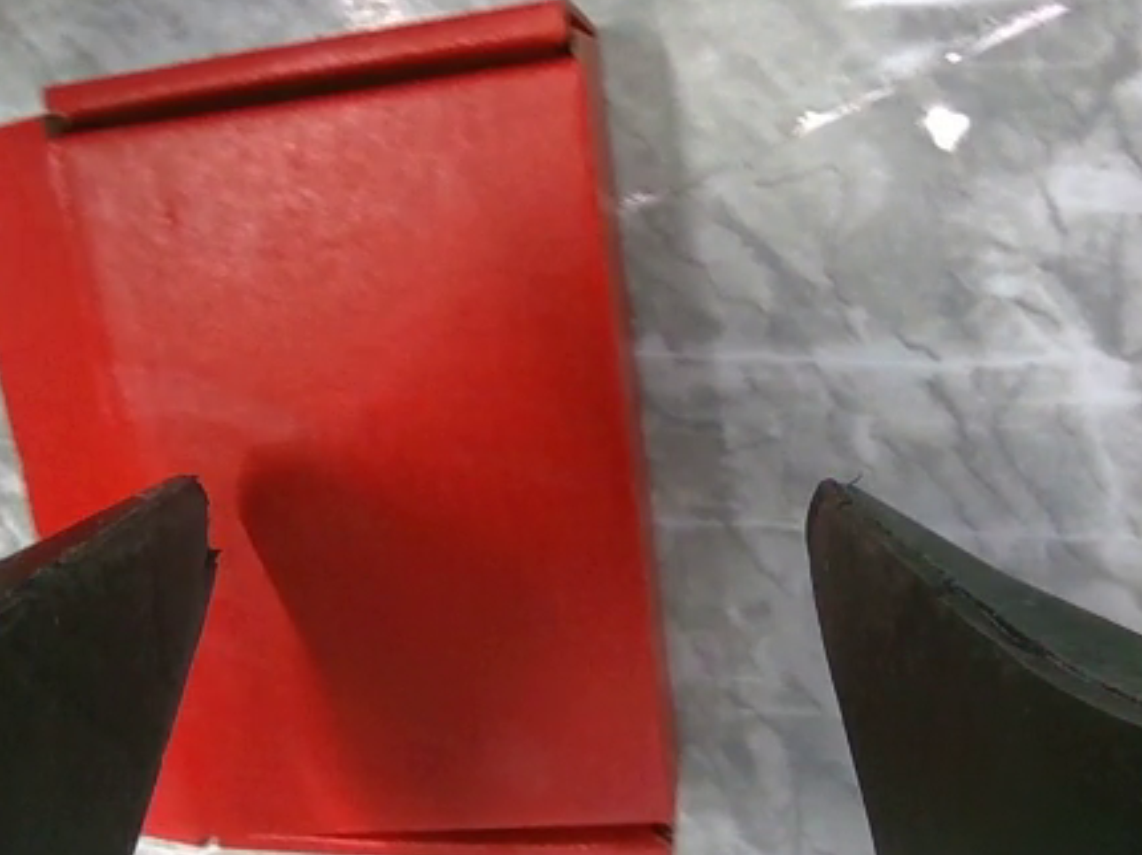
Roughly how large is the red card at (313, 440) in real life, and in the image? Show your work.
Actual size ≈ 12.9 cm
Edge pixels: (268, 51), (362, 852)
Size in the image = √((362 − 268)² + (852 − 51)²) = 806 px
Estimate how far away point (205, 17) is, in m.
0.173
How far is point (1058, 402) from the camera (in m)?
0.160
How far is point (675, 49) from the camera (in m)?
0.159
